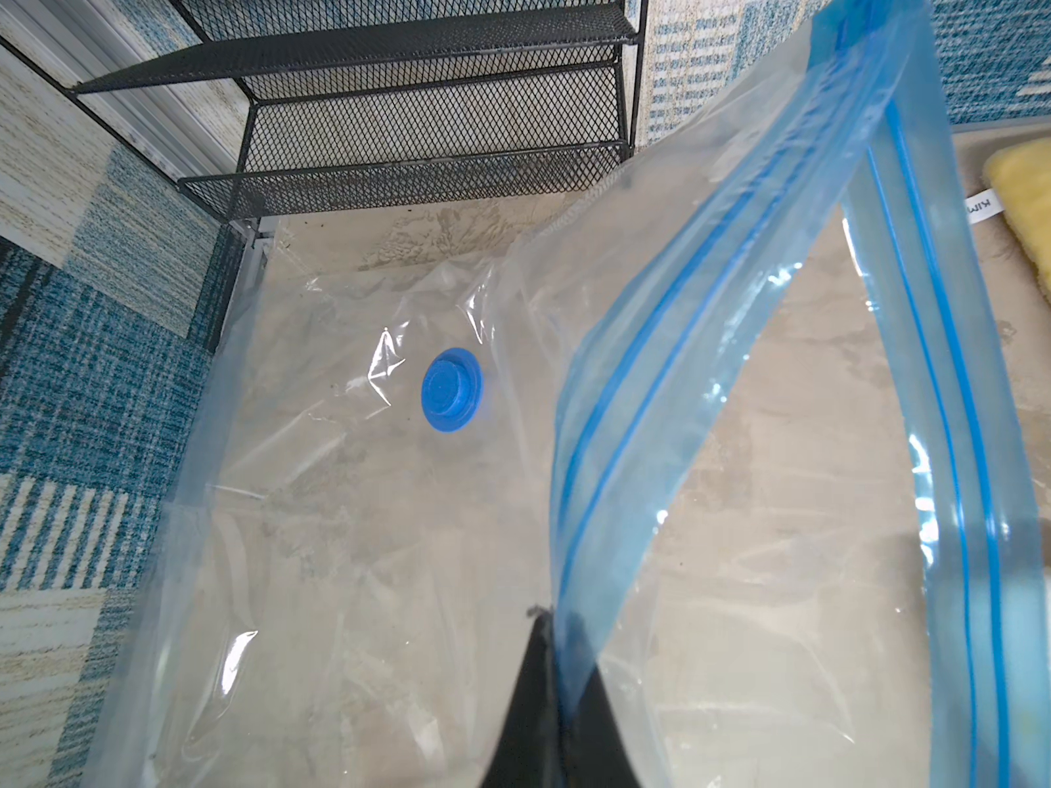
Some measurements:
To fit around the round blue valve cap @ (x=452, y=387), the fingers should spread 4.7 centimetres.
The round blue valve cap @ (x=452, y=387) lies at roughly 34.3 centimetres from the camera.
